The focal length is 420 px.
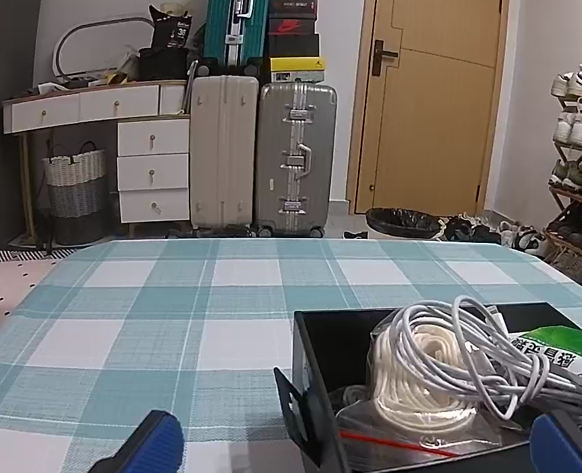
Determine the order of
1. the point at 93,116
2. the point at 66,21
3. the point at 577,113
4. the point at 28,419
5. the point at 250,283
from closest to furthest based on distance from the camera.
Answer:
the point at 28,419
the point at 250,283
the point at 577,113
the point at 93,116
the point at 66,21

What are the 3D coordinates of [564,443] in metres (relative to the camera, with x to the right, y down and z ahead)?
(0.064, 0.048, 0.074)

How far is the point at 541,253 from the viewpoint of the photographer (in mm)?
1722

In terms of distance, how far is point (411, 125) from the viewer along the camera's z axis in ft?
7.67

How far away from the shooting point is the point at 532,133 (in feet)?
6.83

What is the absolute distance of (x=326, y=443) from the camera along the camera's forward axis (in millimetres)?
143

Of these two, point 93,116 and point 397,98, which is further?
point 397,98

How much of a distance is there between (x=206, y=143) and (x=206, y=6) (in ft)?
2.35

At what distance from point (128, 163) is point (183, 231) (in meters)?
0.41

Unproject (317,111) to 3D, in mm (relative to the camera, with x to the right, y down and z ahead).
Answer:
(105, -553, 1786)

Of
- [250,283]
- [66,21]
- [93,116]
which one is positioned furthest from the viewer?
[66,21]

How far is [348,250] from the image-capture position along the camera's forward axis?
1.815ft

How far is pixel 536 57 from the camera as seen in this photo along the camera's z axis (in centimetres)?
198.7

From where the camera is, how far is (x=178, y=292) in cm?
41.2

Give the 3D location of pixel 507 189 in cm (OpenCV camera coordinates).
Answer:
(133.4, -33.0, 233.9)

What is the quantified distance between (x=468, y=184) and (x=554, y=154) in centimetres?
67.0

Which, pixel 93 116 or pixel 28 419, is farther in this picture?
pixel 93 116

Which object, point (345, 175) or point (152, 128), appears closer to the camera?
point (152, 128)

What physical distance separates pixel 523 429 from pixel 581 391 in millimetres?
33

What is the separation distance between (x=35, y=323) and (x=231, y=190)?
1577 millimetres

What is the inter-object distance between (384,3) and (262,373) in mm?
2369

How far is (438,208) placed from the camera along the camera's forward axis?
99.40 inches

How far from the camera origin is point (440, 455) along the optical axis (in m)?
0.15
